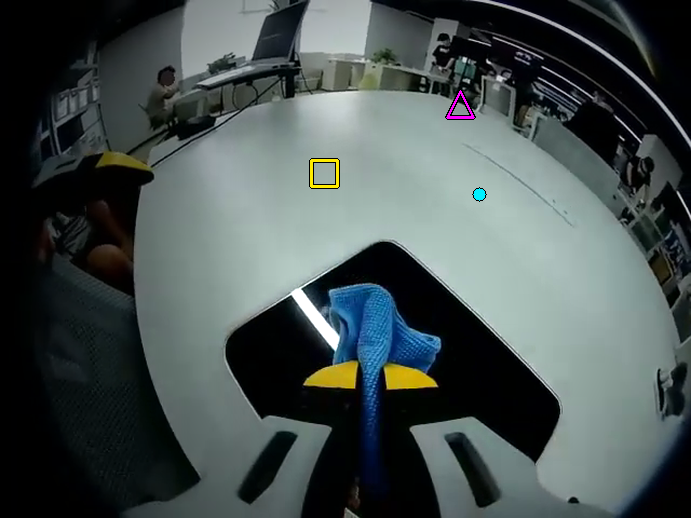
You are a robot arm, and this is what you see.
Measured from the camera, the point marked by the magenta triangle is 80.1 cm away.
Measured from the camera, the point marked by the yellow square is 25.4 cm away.
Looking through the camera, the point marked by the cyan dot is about 27.0 cm away.
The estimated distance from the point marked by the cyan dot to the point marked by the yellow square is 20.7 cm.
